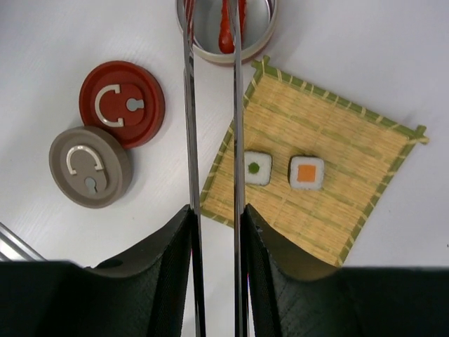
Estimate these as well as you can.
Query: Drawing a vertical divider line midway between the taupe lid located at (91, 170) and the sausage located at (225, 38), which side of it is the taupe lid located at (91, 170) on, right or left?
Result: Left.
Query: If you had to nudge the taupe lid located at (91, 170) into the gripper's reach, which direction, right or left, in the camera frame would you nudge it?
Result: Right.
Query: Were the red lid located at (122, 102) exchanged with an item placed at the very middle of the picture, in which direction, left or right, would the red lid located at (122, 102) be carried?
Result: Right.
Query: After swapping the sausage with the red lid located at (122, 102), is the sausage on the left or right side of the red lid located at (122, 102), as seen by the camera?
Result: Left.
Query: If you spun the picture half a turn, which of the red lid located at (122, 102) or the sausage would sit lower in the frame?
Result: The sausage.
